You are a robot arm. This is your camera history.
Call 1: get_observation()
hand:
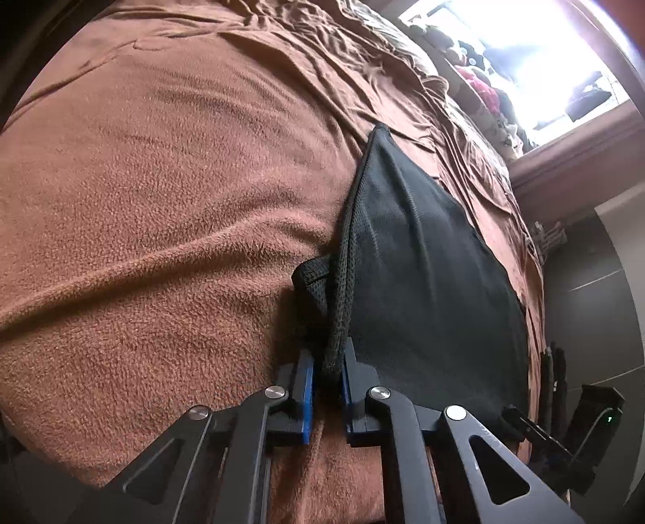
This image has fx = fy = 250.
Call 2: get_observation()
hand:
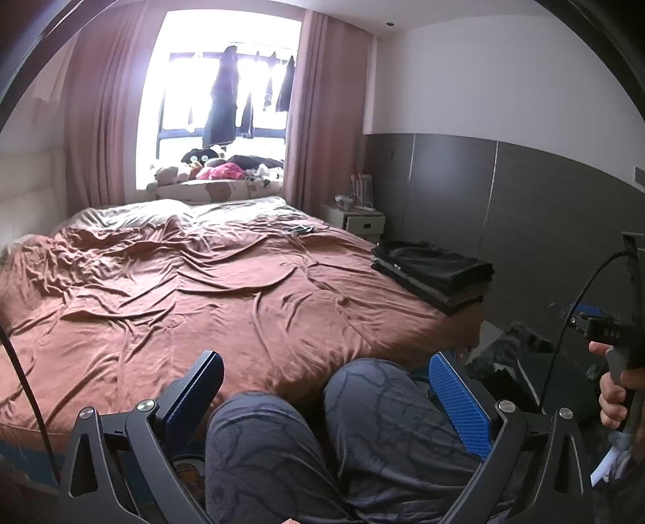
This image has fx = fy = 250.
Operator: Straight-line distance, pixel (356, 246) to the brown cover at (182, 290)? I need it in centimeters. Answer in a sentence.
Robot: In the real scene, pixel (356, 246) and the brown cover at (182, 290) are separated by 69.0 cm, point to point.
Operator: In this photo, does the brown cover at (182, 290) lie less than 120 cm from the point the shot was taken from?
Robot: yes
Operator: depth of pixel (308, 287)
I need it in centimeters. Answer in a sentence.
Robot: Pixel (308, 287) appears at a camera distance of 67.2 cm.
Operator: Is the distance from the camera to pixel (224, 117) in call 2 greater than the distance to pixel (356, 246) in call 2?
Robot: yes
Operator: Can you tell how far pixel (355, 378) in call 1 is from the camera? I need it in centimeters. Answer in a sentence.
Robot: Pixel (355, 378) in call 1 lies at roughly 8.5 cm from the camera.
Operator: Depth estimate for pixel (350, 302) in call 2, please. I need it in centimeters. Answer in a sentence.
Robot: In camera coordinates, pixel (350, 302) in call 2 has a depth of 62.1 cm.
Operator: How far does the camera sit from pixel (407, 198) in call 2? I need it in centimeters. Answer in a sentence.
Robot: The range from the camera to pixel (407, 198) in call 2 is 177.2 cm.
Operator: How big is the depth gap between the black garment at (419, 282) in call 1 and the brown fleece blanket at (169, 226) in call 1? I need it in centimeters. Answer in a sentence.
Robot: Compared with the brown fleece blanket at (169, 226) in call 1, the black garment at (419, 282) in call 1 is farther from the lens by 8.5 cm.
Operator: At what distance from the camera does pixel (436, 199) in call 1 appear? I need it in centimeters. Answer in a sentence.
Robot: Pixel (436, 199) in call 1 is at a depth of 25.8 cm.
